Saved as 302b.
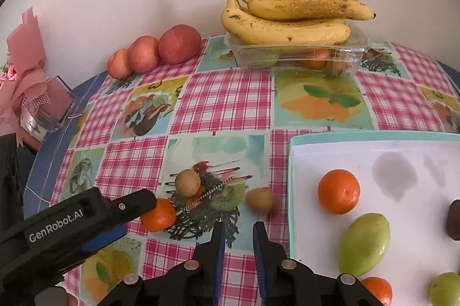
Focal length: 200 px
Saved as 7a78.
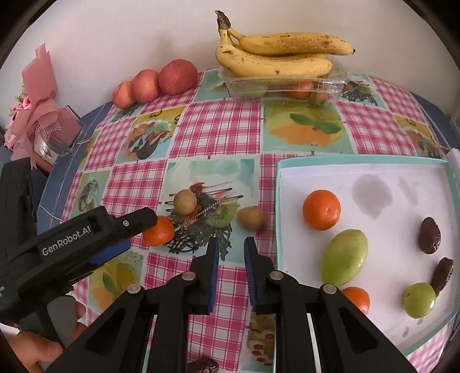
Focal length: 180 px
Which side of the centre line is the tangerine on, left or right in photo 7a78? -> right
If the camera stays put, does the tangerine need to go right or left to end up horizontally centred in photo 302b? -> left
